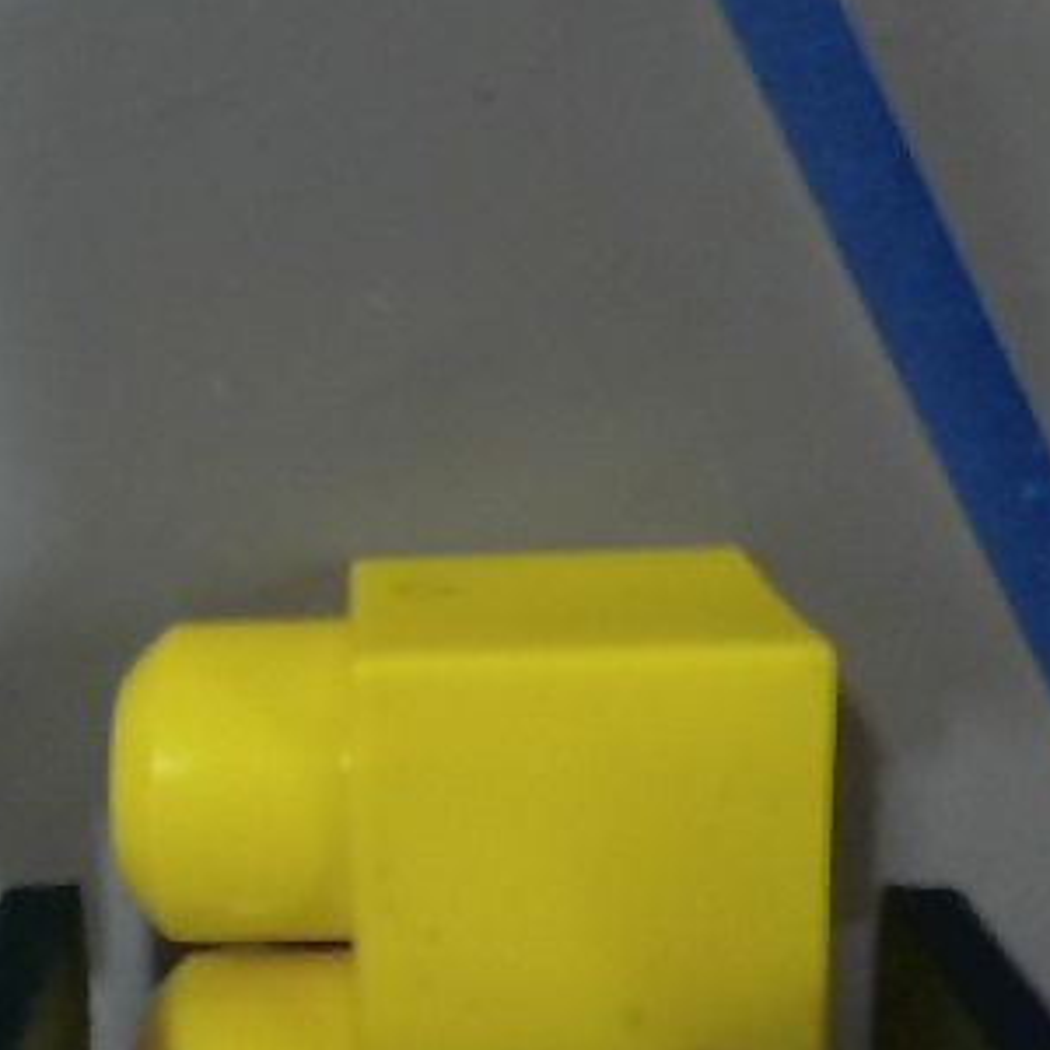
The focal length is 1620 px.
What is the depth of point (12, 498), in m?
0.15
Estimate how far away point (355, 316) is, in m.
0.15
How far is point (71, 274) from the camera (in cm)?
15.2
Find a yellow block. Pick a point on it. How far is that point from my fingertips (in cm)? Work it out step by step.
Where the fingertips would meet: at (495, 942), depth ≈ 16.0 cm
Yellow block: at (537, 782), depth ≈ 12.6 cm
Ahead = object depth − fingertip depth = 12.6 − 16.0 = -3.4 cm
Right of the fingertips ≈ 0.1 cm
Down from the fingertips ≈ -2.5 cm
Total distance = √(ahead² + right² + down²) = √((-3.4)² + 0.1² + (-2.5)²) = 4.2 cm
